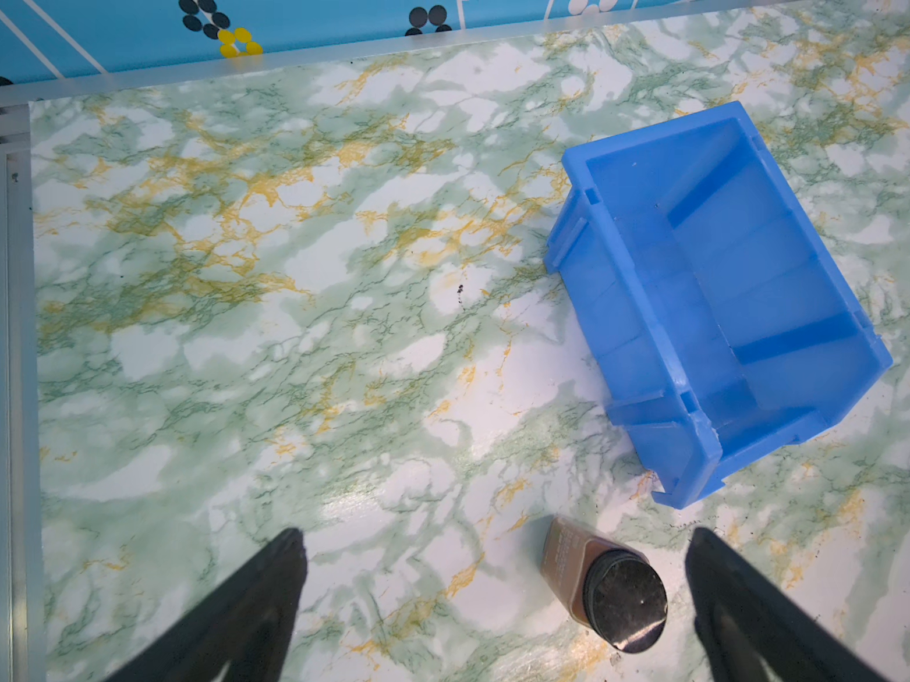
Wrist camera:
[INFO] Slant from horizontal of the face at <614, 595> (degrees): 3
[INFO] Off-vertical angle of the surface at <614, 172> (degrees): 3
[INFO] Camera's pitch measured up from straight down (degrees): 14
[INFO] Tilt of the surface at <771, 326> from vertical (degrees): 2
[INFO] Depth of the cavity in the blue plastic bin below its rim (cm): 10.9
